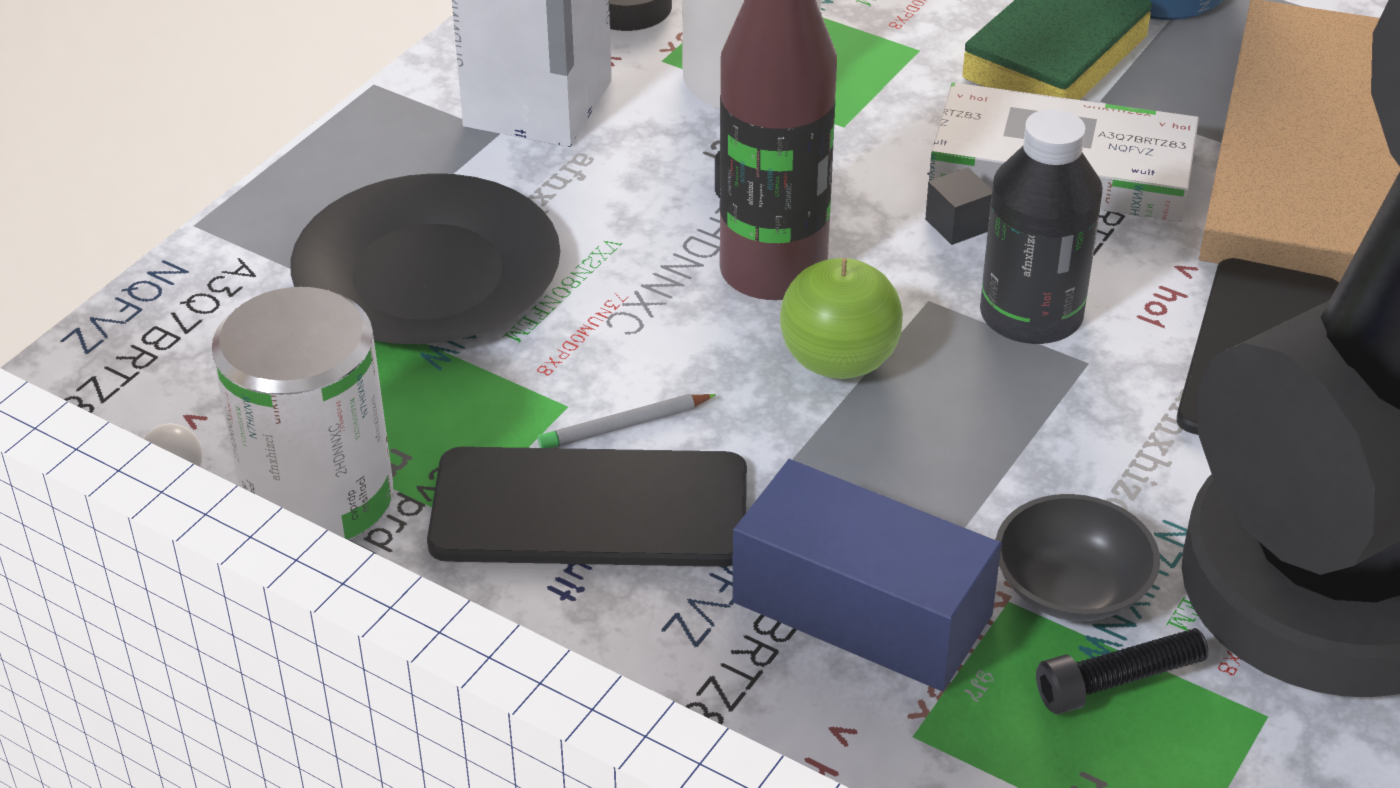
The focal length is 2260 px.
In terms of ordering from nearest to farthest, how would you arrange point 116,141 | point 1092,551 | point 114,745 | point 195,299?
point 114,745 → point 1092,551 → point 195,299 → point 116,141

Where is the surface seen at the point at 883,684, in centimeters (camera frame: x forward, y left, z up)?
(103.1, -8.4, -13.3)

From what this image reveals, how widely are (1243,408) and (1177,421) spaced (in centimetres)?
17.3

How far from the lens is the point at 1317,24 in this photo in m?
1.384

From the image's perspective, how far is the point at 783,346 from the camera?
120.2 cm

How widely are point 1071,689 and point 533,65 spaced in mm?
509

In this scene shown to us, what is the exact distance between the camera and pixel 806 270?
1.167 metres

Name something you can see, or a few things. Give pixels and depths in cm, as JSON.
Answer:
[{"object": "bowl", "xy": [1077, 556], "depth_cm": 108.3}, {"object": "box", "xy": [1114, 145], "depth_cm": 129.2}]

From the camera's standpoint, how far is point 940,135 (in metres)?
1.299

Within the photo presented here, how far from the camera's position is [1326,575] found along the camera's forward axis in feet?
3.329

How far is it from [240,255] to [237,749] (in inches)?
29.98

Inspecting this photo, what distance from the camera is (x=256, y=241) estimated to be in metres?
1.268

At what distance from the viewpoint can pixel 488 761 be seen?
1.531ft

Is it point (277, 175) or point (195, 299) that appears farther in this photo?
point (277, 175)

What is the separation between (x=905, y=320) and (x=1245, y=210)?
0.204 meters

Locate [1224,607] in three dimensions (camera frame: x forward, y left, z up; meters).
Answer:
(1.030, -0.240, -0.097)

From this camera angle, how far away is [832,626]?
1.039 meters

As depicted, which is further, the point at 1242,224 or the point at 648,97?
the point at 648,97
